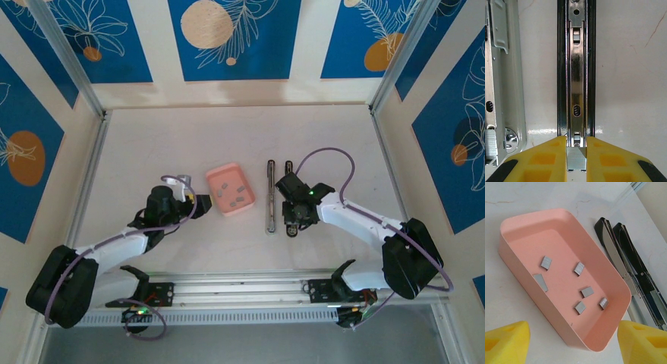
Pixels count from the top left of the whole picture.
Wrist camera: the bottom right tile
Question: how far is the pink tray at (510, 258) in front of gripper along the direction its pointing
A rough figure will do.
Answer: Approximately 9 cm.

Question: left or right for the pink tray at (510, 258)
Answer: Left.

